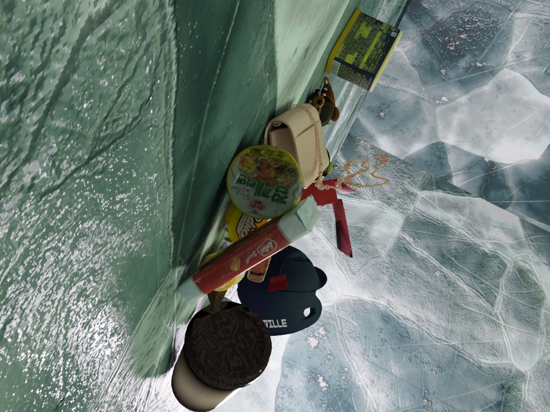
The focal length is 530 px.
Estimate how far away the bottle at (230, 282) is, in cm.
86.7
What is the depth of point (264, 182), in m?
0.681
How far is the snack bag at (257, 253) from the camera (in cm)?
74.1
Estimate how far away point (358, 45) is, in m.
1.028
